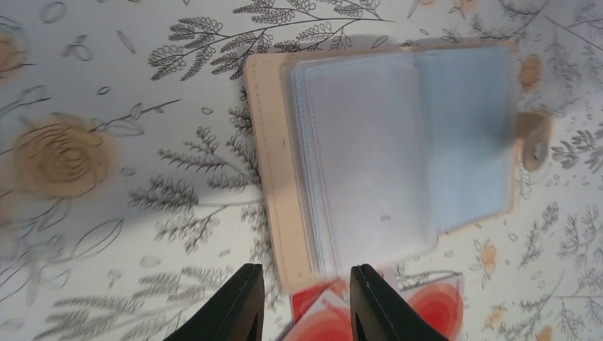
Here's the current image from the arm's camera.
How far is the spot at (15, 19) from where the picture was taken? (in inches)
around 3.8 inches
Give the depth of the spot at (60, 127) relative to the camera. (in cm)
around 10.5 centimeters
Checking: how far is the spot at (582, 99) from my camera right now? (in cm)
around 21.4 centimeters
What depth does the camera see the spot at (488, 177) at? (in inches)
around 6.9 inches
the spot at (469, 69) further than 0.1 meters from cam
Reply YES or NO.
YES
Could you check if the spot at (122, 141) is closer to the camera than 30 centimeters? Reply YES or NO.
YES
